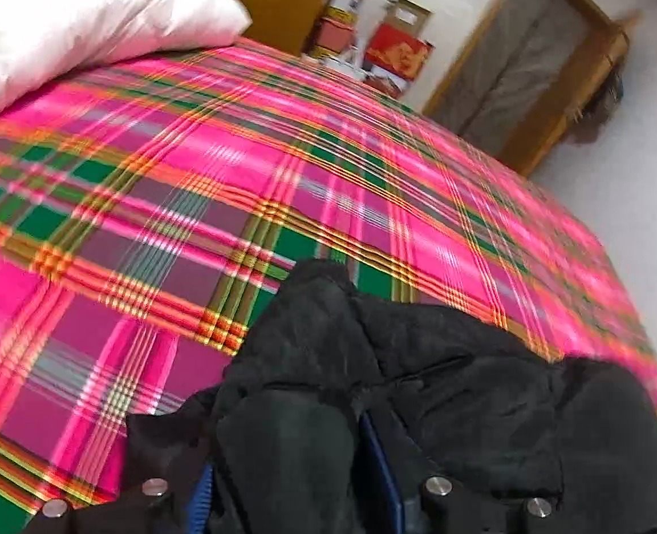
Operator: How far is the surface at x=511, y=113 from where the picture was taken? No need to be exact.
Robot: ~254cm.
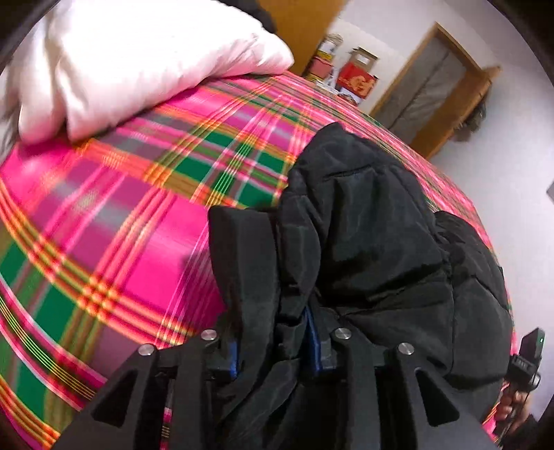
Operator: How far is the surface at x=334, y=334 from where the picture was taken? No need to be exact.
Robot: ~8cm.
